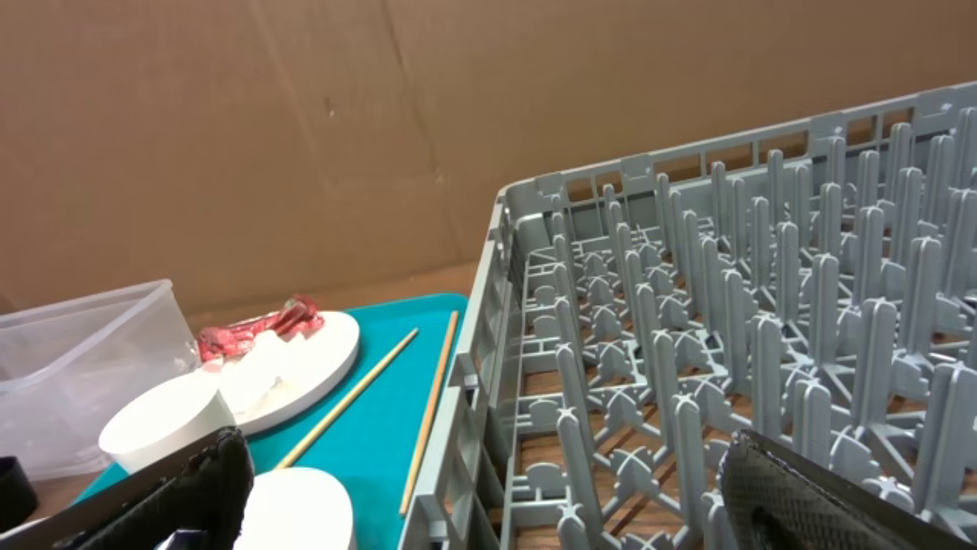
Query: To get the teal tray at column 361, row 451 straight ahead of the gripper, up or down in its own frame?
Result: Down
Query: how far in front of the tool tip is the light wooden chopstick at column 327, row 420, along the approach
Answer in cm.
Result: About 25.2 cm
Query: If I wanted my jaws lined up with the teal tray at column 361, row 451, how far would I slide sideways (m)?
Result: Left by 0.096 m
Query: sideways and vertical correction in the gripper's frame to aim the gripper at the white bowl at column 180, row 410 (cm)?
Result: Left by 20.7 cm, down by 15.2 cm
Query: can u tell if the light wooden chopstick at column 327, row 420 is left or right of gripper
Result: Left
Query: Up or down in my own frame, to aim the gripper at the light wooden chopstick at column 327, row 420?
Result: Down
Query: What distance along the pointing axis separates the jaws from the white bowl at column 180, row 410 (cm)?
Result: About 19.2 cm
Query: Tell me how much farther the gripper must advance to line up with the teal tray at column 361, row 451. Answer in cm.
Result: About 21.6 cm
